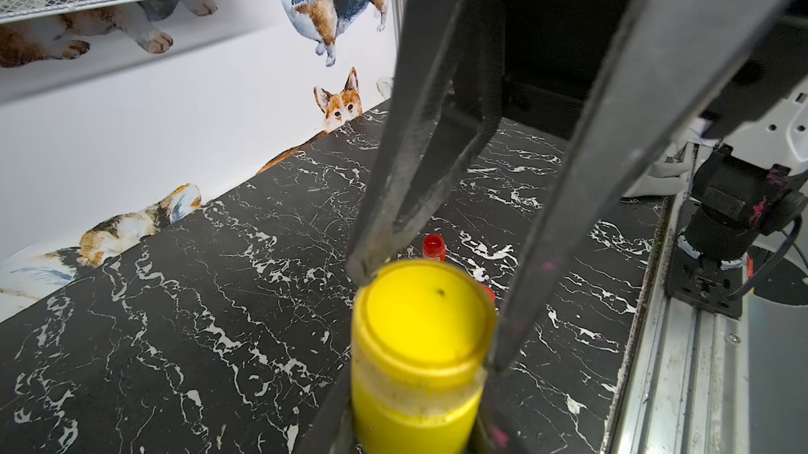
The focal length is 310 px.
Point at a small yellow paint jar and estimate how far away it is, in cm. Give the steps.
Location: (424, 311)
Endpoints: (352, 356), (484, 380)
Size in pixels = √((484 - 352)² + (380 - 356)²) = 134 px
Real size ≈ 2.7 cm
Distance from the camera = focal length · real size / size in pixels = 310 · 2.7 / 134 = 6.2 cm
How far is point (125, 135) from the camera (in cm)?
52.2
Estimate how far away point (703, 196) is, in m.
0.37
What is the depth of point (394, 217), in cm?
8.1
